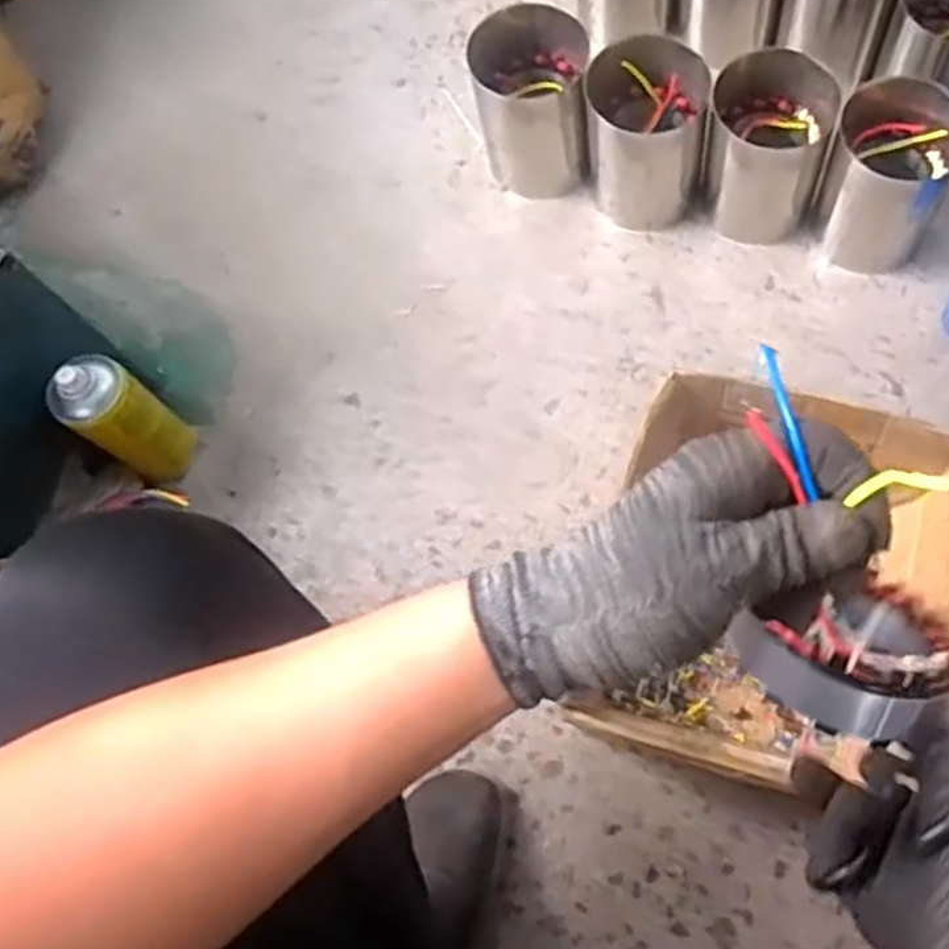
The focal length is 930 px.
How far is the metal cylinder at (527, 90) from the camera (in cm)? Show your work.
Opposite edges: (527, 3), (527, 198)
Actual size ≈ 21.1 cm
Size in pixels = 198 - 3 = 195 px
Depth = focal length × actual size / size in pixels = 930 × 21.1 / 195 = 100.6 cm
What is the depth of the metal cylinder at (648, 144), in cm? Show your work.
Opposite edges: (648, 34), (647, 231)
Actual size ≈ 20.7 cm
Size in pixels = √((648 - 647)² + (231 - 34)²) = 197 px
Depth = focal length × actual size / size in pixels = 930 × 20.7 / 197 = 97.7 cm
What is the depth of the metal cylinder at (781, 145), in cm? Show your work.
Opposite edges: (793, 50), (730, 240)
Actual size ≈ 20.7 cm
Size in pixels = √((793 - 730)² + (240 - 50)²) = 200 px
Depth = focal length × actual size / size in pixels = 930 × 20.7 / 200 = 96.3 cm
